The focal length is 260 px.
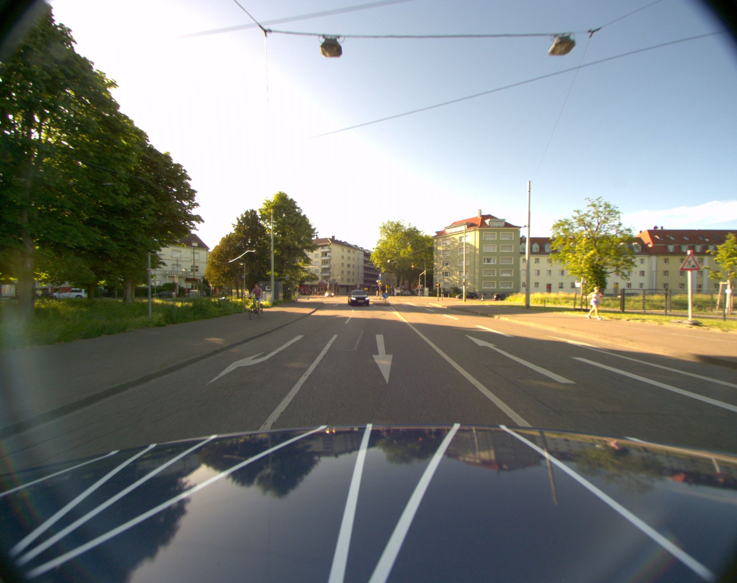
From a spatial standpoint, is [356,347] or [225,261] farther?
[225,261]

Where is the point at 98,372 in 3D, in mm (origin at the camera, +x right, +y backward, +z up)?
(-5543, -5289, -1585)

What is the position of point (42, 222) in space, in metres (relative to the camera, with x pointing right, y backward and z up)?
(-14.83, -11.73, 3.26)

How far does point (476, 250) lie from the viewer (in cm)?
6202

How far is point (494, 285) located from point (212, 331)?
63085mm

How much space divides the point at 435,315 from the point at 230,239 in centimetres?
2802

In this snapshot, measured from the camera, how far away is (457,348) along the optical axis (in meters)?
8.29

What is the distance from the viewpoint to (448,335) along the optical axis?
1067cm

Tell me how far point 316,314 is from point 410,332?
8.98 metres

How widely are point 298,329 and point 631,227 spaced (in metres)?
48.8

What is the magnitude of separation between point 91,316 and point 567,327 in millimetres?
23699

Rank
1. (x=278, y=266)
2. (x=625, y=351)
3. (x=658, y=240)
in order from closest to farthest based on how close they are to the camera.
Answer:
(x=625, y=351)
(x=278, y=266)
(x=658, y=240)

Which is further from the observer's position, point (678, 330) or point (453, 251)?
point (453, 251)

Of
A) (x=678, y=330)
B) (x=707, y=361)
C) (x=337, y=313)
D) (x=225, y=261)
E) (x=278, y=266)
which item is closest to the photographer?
(x=707, y=361)

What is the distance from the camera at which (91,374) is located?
5167 millimetres

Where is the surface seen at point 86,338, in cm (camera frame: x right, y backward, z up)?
(-838, -764, -131)

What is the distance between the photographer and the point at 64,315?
42.9 ft

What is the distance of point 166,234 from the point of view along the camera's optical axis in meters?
22.3

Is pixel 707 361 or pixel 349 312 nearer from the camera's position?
pixel 707 361

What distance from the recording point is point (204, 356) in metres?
6.65

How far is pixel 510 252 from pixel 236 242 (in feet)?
190

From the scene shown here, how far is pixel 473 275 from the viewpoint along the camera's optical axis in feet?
206

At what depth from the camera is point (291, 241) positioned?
34.2m
